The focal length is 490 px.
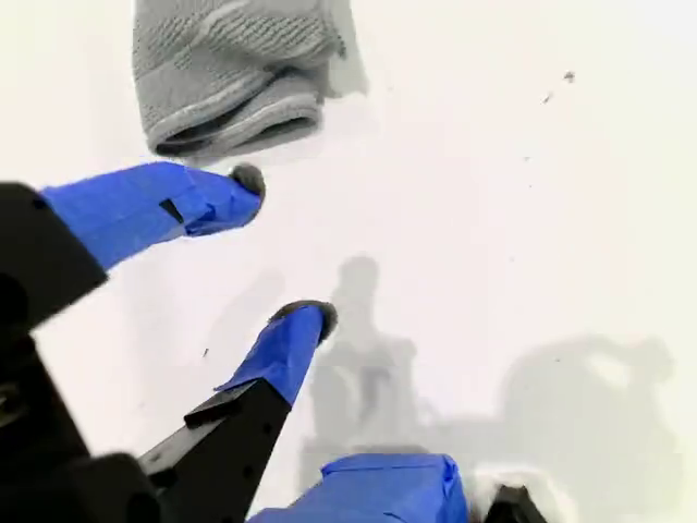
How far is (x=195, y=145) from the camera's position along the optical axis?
0.243 m

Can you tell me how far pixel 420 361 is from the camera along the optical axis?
0.205m

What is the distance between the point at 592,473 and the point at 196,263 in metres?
0.210

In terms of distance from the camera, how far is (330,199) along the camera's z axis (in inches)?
8.85

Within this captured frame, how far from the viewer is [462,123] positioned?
191 millimetres

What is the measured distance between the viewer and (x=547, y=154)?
176mm

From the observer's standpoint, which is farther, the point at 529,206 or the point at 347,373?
the point at 347,373

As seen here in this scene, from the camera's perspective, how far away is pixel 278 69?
8.34 inches

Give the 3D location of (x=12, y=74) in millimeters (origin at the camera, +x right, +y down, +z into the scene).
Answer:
(-241, -132, 347)

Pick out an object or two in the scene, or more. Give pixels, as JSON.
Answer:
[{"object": "towel", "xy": [228, 67]}]

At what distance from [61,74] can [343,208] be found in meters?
0.229

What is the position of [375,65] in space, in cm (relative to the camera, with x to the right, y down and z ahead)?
(1.0, -8.2, 20.8)

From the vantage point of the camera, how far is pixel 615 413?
169 mm

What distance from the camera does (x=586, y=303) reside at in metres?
0.172

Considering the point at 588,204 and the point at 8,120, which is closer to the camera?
the point at 588,204

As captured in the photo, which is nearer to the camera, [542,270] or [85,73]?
[542,270]

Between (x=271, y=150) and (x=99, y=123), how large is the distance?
13.1 centimetres

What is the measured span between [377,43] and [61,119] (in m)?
0.228
